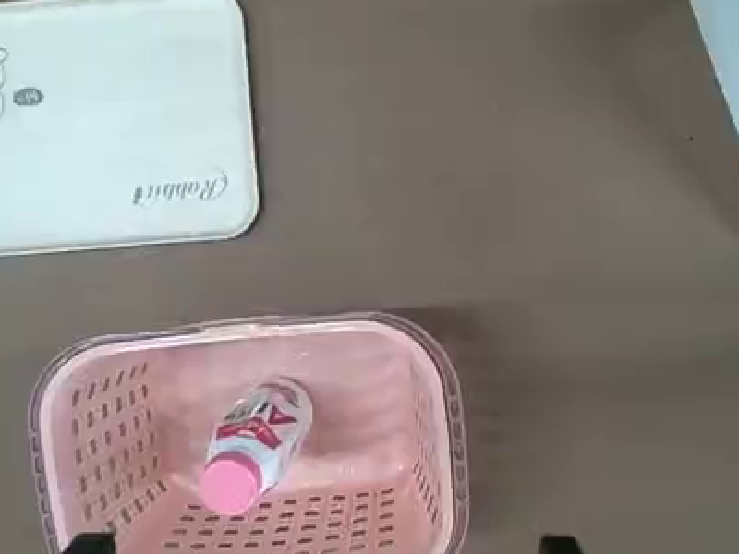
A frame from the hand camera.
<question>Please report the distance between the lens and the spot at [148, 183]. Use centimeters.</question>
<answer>64.8cm</answer>
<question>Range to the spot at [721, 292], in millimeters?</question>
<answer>639mm</answer>
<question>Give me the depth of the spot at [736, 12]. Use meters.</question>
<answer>0.567m</answer>
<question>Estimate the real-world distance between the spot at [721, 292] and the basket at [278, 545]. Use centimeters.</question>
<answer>44.4cm</answer>
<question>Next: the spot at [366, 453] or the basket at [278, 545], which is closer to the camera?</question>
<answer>The basket at [278, 545]</answer>
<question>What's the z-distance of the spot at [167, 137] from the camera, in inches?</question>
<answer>25.4in</answer>
